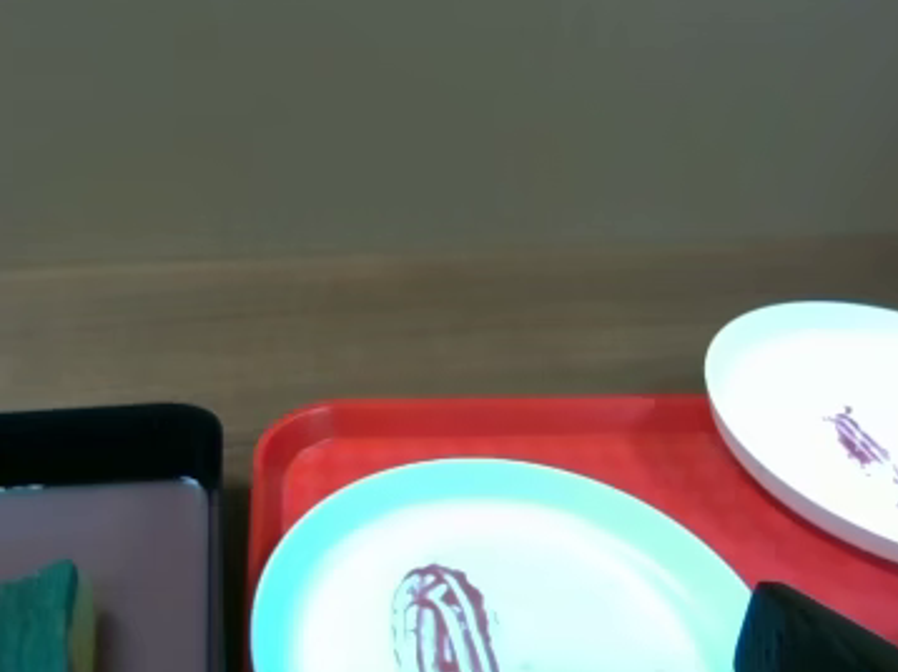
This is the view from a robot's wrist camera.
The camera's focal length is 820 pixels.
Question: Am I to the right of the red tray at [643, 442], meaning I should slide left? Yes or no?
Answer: no

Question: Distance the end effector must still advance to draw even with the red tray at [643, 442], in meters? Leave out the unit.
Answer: 0.278

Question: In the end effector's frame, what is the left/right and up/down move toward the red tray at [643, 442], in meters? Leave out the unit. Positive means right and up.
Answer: 0.156, -0.156

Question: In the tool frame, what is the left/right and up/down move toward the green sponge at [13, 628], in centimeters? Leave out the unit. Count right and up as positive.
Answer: -10.6, -13.1

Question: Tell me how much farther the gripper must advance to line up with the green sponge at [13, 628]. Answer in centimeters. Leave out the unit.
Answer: 12.8

